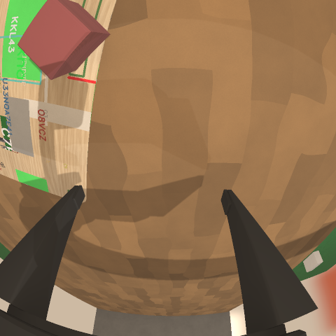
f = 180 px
Based on this photo, what's the distance between the spot at 292,58 and the block located at 61,37? Give it in millimeters. Roughly is fine. Tell me briefly.
Answer:
Looks like 147 mm.
Can you tell how far the spot at 245,19 is from the camera? Give it in millimeters. Roughly is fine. Tell me briefly.
Answer:
Close to 82 mm.
Distance of the block located at 61,37 from the lens? Give it in millimeters. Roughly is fine. Tell me briefly.
Answer:
Maybe 62 mm.
Report the depth value at the spot at 292,58. Give it in millimeters. Roughly is fine. Tell me briefly.
Answer:
The spot at 292,58 sits about 94 mm away.
how far is the spot at 101,58 from the spot at 72,255 in real life
Give it in millimeters. Roughly is fine. Tell me briefly.
Answer:
Around 337 mm.
